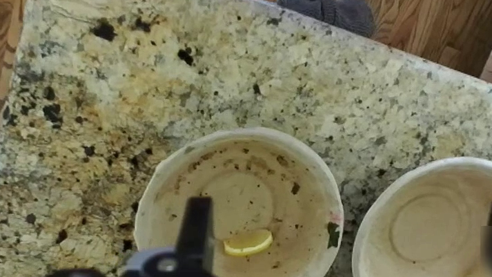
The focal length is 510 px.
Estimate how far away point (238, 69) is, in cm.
51.1
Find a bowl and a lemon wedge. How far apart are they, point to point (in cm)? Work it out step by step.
Bowl: at (265, 177), depth ≈ 54.6 cm
Lemon wedge: at (246, 243), depth ≈ 56.5 cm
Gap across the image ≈ 7.6 cm
Depth gap = 56.5 − 54.6 = 1.9 cm
Straight-line distance = √(gap across the image² + depth gap²) = √(7.6² + 1.9²) = 7.8 cm
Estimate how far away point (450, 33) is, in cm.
153.3
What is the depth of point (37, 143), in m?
0.511
